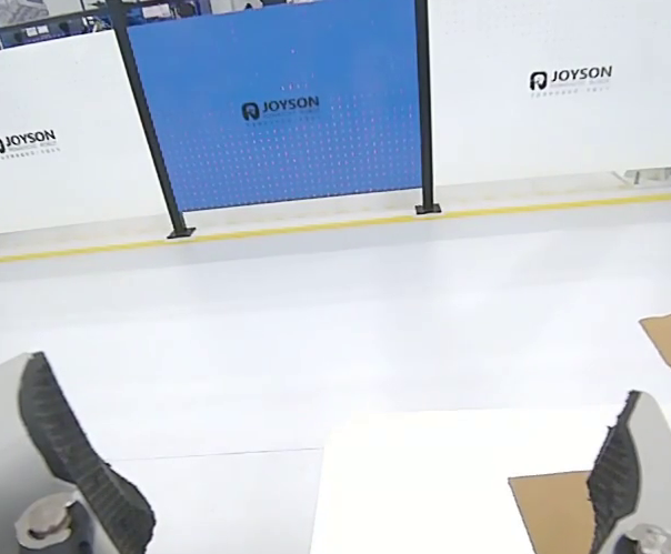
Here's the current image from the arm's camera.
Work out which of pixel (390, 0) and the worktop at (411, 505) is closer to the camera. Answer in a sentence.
Between the worktop at (411, 505) and pixel (390, 0), the nearer to the camera turns out to be the worktop at (411, 505).

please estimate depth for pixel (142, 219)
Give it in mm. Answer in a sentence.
Pixel (142, 219) lies at roughly 3276 mm from the camera.

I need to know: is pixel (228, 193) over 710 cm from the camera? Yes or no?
no

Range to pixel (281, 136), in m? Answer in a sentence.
Looking through the camera, pixel (281, 136) is about 2.932 m away.

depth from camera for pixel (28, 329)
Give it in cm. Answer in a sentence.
Along the camera's viewing axis, pixel (28, 329) is 235.2 cm out.

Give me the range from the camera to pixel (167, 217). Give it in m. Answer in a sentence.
In camera coordinates, pixel (167, 217) has a depth of 3.262 m.

